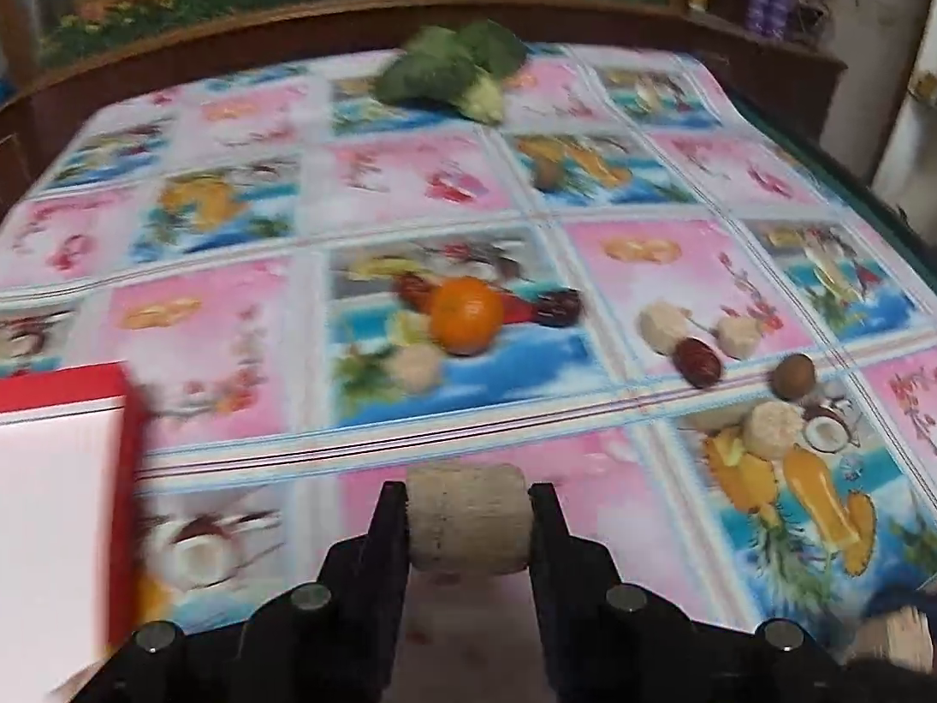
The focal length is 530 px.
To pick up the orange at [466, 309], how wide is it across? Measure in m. Roughly 0.032 m.
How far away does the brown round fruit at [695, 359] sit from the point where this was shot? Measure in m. Roughly 0.226 m.
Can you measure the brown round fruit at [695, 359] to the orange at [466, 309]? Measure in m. Roughly 0.106 m.
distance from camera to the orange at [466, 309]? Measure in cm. Roughly 22.3 cm.
